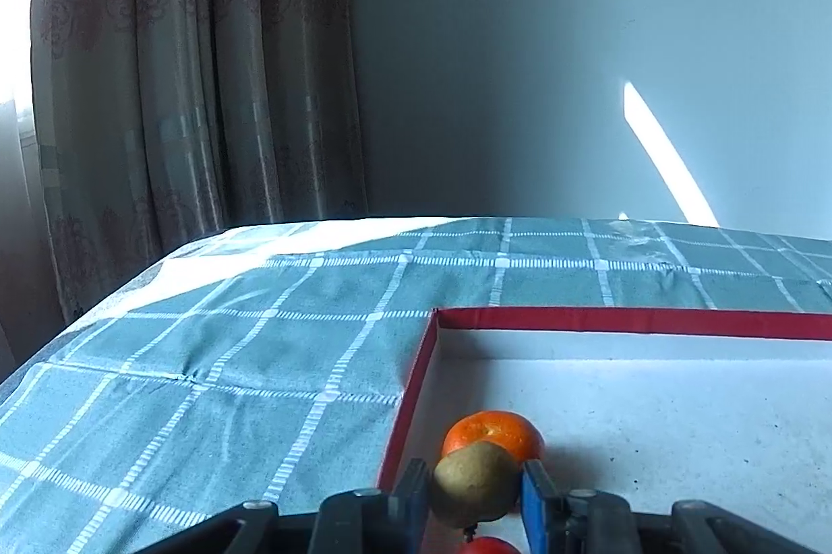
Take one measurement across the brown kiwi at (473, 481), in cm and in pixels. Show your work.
Real size ≈ 2.2 cm
Endpoints: (464, 447), (483, 520)
Size in pixels = √((483 − 464)² + (520 − 447)²) = 75 px
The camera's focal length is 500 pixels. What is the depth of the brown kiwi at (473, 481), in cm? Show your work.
Depth = focal length × real size ÷ size in pixels = 500 × 2.2 ÷ 75 = 14.7 cm
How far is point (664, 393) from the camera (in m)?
0.275
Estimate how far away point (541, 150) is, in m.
1.078
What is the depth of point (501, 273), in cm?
43.8
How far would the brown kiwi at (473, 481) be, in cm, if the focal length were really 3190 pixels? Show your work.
Depth = focal length × real size ÷ size in pixels = 3190 × 2.2 ÷ 75 = 93.6 cm
